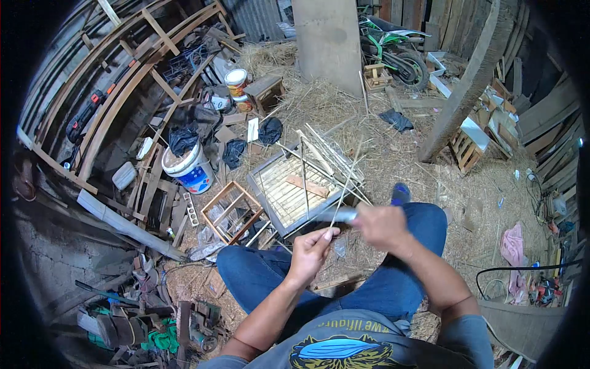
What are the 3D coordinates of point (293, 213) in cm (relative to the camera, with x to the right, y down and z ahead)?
(-3.3, 9.0, 73.0)

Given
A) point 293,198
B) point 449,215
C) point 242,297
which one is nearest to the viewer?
point 242,297

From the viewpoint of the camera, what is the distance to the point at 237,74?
3.995 ft

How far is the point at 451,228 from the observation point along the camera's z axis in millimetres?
826

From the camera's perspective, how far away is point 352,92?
1.350 meters

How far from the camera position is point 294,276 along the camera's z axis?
0.341 metres

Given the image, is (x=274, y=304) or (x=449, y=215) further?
(x=449, y=215)

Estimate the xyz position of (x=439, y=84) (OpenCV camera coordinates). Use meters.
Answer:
(1.199, -0.919, 1.128)

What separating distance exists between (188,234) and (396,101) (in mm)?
1807

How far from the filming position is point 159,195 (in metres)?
1.196

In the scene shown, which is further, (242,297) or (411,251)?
(242,297)

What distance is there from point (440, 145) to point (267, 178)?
89.0 centimetres

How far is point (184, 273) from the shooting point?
93.8 centimetres

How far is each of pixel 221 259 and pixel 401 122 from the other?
4.339 feet

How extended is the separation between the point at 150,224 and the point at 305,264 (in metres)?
1.540

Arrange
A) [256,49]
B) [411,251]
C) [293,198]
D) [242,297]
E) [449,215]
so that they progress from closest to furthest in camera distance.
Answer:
[411,251], [242,297], [293,198], [449,215], [256,49]

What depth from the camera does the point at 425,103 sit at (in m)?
1.218

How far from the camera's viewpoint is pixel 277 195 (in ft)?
2.551

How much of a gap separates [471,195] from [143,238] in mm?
1982

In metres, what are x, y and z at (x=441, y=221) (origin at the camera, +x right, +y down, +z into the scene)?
(0.413, 0.093, 0.444)

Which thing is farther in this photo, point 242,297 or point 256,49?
point 256,49

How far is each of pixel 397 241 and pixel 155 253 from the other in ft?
5.174

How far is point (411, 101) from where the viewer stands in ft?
4.121
